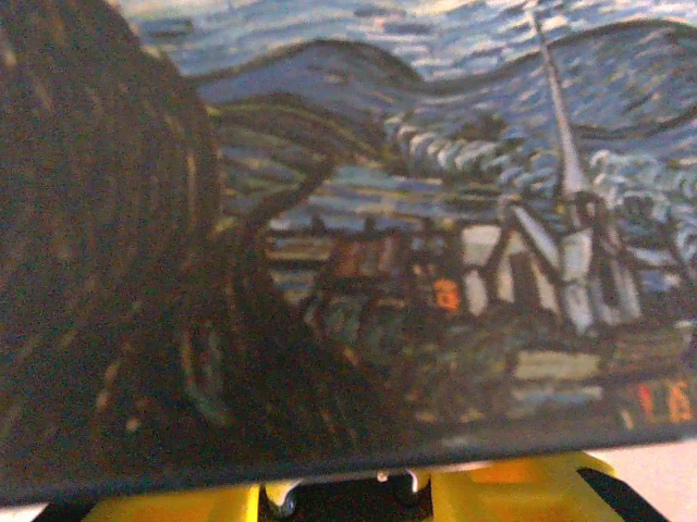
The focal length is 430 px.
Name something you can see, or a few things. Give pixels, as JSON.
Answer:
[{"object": "Starry Night box", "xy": [436, 218]}]

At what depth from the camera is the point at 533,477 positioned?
6.0cm
